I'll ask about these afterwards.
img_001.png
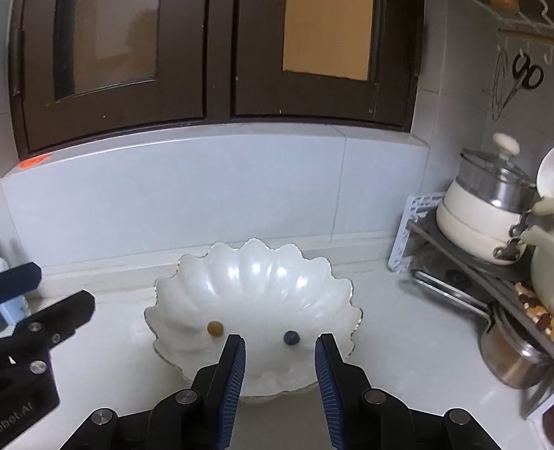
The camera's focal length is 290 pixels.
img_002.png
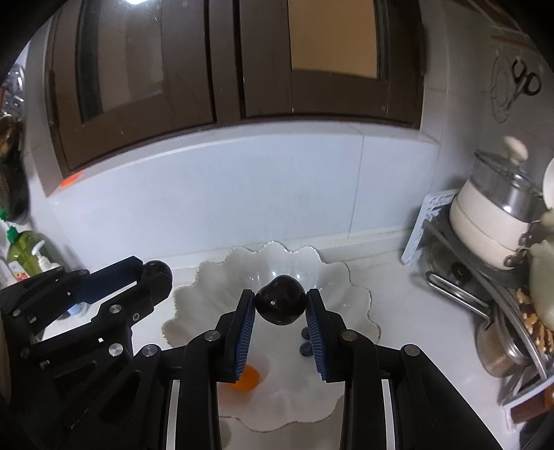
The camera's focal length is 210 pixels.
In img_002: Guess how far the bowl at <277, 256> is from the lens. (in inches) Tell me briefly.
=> Depth: 14.2 inches.
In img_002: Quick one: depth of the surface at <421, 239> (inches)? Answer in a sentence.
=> I'd say 13.6 inches.
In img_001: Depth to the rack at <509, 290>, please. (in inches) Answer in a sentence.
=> It's roughly 12.0 inches from the lens.
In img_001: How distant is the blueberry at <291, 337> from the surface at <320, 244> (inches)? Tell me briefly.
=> Somewhere around 8.4 inches.
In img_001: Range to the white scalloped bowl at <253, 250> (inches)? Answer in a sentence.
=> The white scalloped bowl at <253, 250> sits about 18.8 inches away.
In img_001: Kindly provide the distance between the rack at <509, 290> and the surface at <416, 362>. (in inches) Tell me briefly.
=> About 7.1 inches.
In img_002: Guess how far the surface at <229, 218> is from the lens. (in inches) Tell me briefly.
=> 13.1 inches, roughly.
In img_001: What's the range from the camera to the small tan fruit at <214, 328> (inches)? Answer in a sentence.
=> It's roughly 14.7 inches from the lens.
